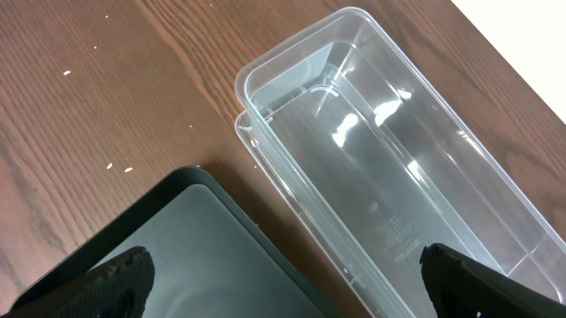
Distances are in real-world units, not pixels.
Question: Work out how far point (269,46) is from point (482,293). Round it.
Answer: 33 centimeters.

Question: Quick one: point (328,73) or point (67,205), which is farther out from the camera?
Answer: Point (328,73).

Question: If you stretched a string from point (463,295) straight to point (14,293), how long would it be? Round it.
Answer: 34 centimeters.

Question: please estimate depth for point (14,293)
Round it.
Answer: 25 centimeters.

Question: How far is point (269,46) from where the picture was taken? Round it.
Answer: 34 centimeters.

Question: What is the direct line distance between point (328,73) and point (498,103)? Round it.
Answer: 23 centimeters.

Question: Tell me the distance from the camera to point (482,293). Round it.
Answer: 7 centimeters.

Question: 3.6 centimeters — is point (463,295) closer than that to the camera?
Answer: Nope.

